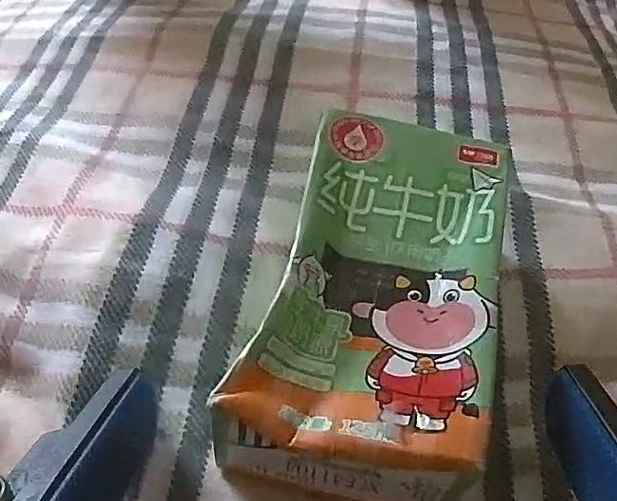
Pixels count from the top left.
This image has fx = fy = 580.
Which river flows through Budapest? The Danube flows through Budapest.
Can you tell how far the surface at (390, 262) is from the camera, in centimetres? 11.6 cm
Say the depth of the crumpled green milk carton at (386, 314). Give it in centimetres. 10.9 cm
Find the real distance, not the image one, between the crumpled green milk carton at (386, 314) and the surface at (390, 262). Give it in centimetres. 1.2 cm
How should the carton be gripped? Gently by its sides, without squeezing hard.
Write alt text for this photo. A green milk carton with a cartoon cow on it lies on plaid fabric between two blue gripper jaws.
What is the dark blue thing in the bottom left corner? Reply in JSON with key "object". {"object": "gripper jaw"}
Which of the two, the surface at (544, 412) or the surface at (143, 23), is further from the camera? the surface at (143, 23)
